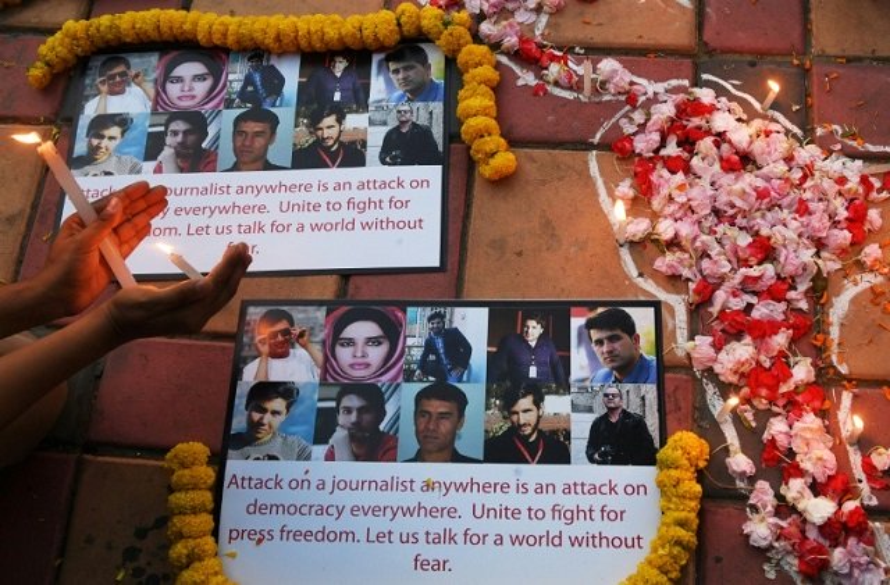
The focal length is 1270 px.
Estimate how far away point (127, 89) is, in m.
1.803
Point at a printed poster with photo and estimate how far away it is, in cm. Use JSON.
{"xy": [276, 154], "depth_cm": 173.6}
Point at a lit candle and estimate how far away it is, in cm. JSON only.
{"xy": [79, 204], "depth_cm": 138.6}
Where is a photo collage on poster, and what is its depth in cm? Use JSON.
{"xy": [447, 384], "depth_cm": 159.3}
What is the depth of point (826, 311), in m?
1.602
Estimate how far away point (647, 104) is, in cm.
172.1
